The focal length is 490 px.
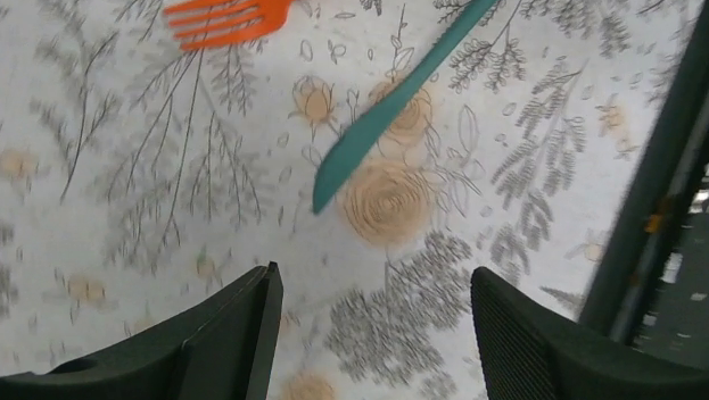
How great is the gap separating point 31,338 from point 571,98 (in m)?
0.272

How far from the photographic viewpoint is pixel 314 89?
8.48 inches

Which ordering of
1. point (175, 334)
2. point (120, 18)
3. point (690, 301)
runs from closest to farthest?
point (175, 334), point (120, 18), point (690, 301)

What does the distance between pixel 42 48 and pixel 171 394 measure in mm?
194

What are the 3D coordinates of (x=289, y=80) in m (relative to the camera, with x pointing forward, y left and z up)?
(0.215, 0.028, 0.052)

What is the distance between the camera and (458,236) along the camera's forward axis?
22.7cm

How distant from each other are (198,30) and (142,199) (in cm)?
7.8

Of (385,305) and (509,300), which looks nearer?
(509,300)

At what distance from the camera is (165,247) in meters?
0.225

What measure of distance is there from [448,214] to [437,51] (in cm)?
7.2

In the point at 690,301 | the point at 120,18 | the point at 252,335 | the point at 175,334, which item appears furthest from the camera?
the point at 690,301

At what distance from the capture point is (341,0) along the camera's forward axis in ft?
0.688

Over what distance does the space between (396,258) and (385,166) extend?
0.143ft

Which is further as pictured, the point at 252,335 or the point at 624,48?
the point at 624,48

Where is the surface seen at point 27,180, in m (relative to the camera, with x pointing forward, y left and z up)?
(0.220, 0.142, 0.009)

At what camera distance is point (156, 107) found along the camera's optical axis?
0.216m

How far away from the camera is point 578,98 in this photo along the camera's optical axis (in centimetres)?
21.8

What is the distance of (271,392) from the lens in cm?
23.8

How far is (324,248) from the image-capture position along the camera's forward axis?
0.227 m

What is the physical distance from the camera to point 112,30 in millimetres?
210

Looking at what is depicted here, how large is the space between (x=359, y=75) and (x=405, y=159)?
42mm

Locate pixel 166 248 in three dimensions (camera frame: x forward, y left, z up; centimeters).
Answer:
(22.6, 8.5, -2.2)

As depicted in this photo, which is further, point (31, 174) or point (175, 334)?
point (31, 174)
